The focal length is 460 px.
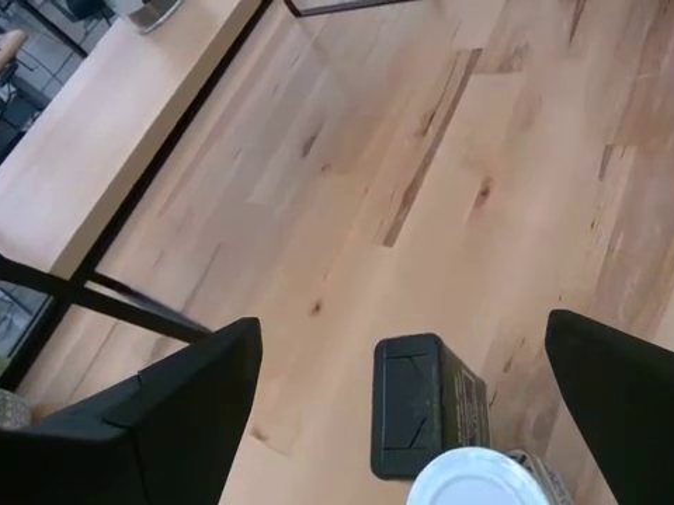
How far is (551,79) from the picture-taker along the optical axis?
1.074 feet

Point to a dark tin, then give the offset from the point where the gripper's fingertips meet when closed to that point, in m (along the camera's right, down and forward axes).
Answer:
[424,404], offset (0.019, 0.040, 0.069)

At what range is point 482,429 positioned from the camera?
0.220m

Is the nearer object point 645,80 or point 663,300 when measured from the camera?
point 663,300

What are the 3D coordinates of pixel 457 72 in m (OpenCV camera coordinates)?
(0.102, -0.153, 0.381)

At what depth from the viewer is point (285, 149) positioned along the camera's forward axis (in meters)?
0.451

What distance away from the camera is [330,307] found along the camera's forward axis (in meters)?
0.331

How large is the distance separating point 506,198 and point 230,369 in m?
0.252

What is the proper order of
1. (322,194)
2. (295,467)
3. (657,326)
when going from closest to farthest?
(657,326) → (295,467) → (322,194)

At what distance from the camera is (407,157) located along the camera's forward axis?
363 millimetres

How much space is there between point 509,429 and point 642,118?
21.0 cm

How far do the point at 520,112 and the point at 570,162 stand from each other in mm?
61

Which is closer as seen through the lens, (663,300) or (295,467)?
(663,300)

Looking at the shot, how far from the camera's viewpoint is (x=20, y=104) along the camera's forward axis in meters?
2.439

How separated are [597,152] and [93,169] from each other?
0.318 m

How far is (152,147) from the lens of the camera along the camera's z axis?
279 millimetres

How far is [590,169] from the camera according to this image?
0.914ft

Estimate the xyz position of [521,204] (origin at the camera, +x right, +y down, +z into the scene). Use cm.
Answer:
(12.1, -3.2, 29.2)
